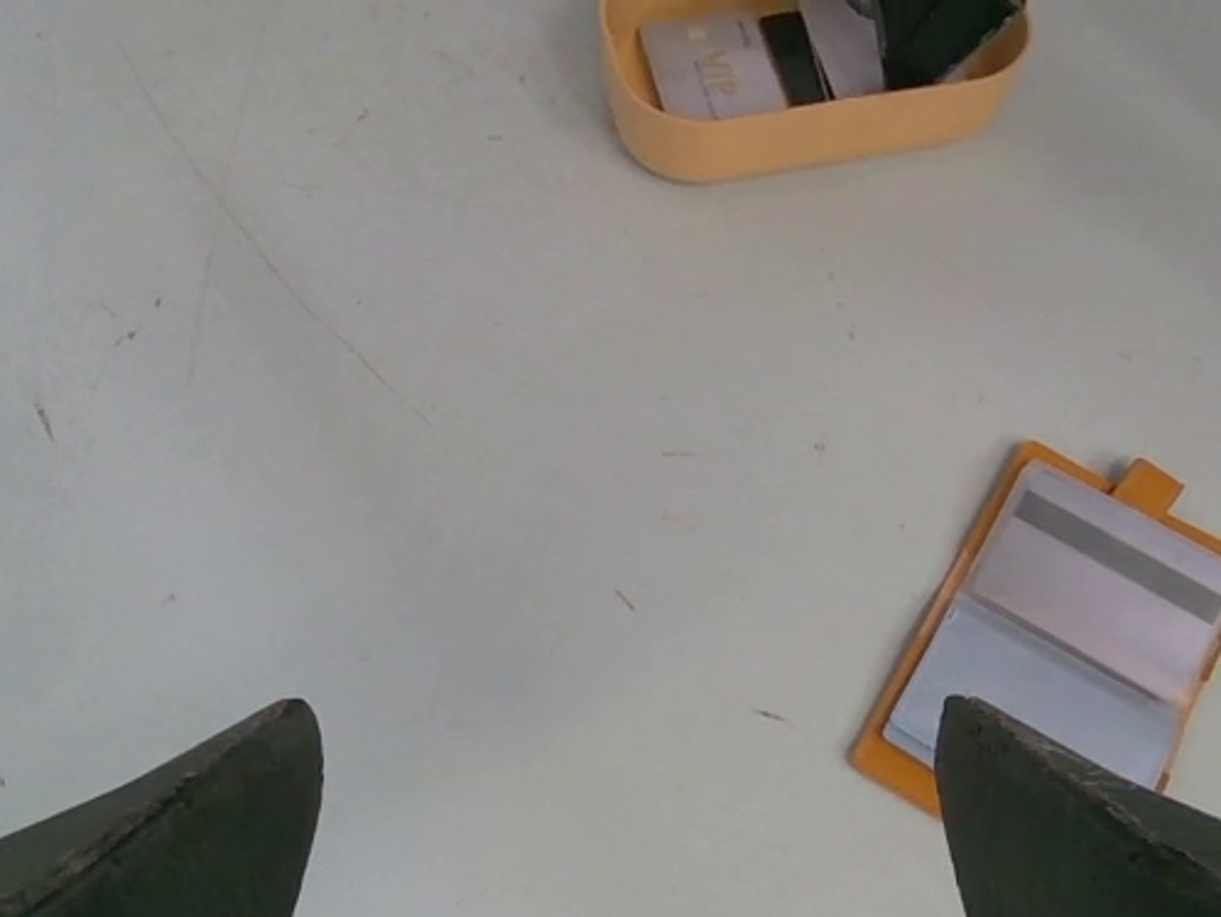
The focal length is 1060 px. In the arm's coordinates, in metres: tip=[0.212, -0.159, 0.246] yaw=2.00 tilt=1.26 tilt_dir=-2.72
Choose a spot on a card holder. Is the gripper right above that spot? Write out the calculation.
Card holder: pixel (1089, 594)
Going straight down, the gripper lands at: (615, 892)
Error right in the picture ≈ 0.183 m
Error up in the picture ≈ 0.111 m
Picture right, in the arm's axes = (cos(yaw), sin(yaw)) = (cos(2.00), sin(2.00)) = (-0.416, 0.909)
Picture up, in the arm's axes = (-sin(yaw), cos(yaw)) = (-0.909, -0.416)
Move = error right · picture right + error up · picture up = 0.183 · (-0.416, 0.909) + 0.111 · (-0.909, -0.416) = (-0.177, 0.120) m
Target = tip + move = (0.212, -0.159) + (-0.177, 0.120) = (0.035, -0.039) m
Length of the move = √((-0.177)² + 0.120²) = 0.214 m
Lined up (within 0.02 m)? 0.214 ≥ 0.02, so no
